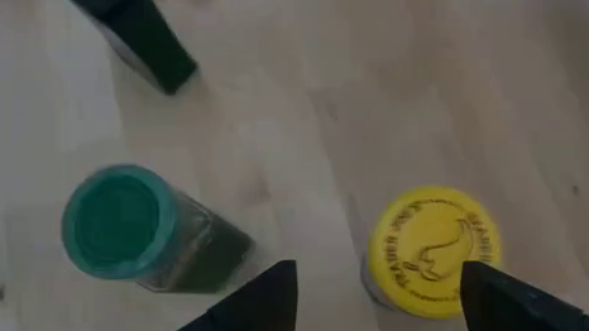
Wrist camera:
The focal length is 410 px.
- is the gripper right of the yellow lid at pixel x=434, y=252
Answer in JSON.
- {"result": false}
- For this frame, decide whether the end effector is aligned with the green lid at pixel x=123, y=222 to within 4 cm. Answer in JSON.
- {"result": false}
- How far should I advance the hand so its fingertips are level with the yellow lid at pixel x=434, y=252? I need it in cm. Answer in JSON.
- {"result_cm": 3.4}
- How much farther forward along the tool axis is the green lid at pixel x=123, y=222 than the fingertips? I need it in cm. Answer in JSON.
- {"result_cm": 4.3}
